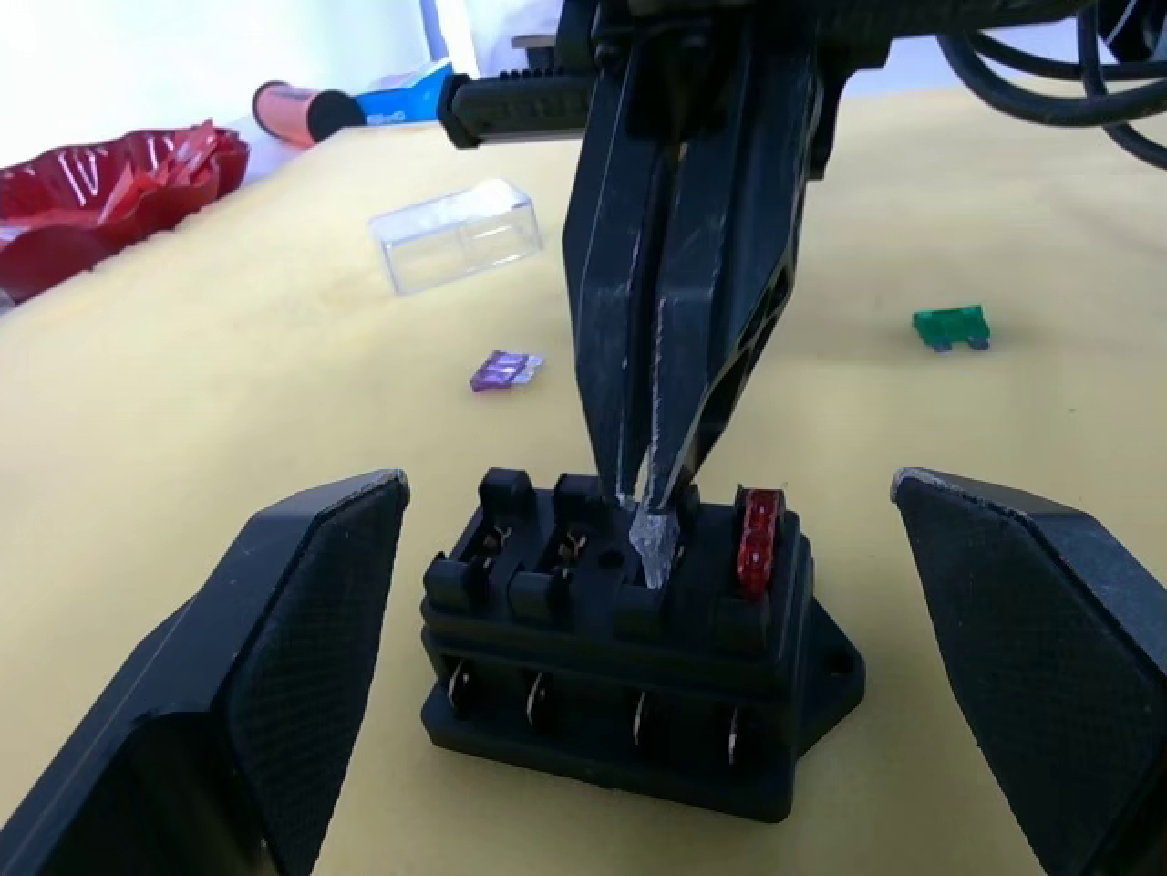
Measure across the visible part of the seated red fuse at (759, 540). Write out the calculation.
Real span ≈ 1.7 cm
Endpoints: (756, 599), (762, 490)
Span in pixels = sqrt((762 - 756)^2 + (599 - 490)^2) = 109 px
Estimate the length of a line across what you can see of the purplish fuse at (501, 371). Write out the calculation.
Real span ≈ 2.0 cm
Endpoints: (476, 371), (537, 371)
Span in pixels = 537 - 476 = 61 px
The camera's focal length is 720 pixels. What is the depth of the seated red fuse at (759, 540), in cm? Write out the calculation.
Distance = focal length * real span / span in pixels = 720 * 1.7 / 109 = 11.2 cm
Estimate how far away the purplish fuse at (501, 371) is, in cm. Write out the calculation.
Distance = focal length * real span / span in pixels = 720 * 2.0 / 61 = 23.6 cm
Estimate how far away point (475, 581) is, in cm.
12.0
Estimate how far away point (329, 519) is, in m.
0.08
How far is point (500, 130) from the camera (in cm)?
16.0
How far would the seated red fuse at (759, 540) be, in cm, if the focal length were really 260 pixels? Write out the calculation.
Distance = focal length * real span / span in pixels = 260 * 1.7 / 109 = 4.1 cm
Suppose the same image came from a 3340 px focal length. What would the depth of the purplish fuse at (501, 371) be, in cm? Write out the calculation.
Distance = focal length * real span / span in pixels = 3340 * 2.0 / 61 = 109.5 cm
